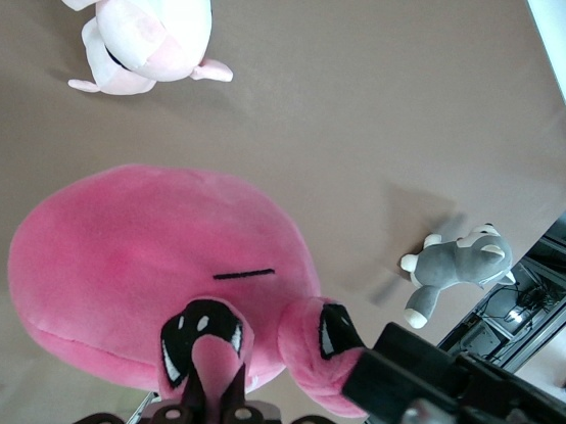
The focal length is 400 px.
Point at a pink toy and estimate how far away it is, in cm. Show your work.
Pixel: (153, 275)
Edge pixels: (9, 280), (318, 294)
Size in the image = √((318 − 9)² + (294 − 280)²) = 309 px
Real size ≈ 15.0 cm
Depth = focal length × real size / size in the image = 400 × 15.0 / 309 = 19.4 cm
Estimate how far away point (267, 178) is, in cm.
64.8
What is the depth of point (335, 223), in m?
0.76
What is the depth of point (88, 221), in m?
0.19
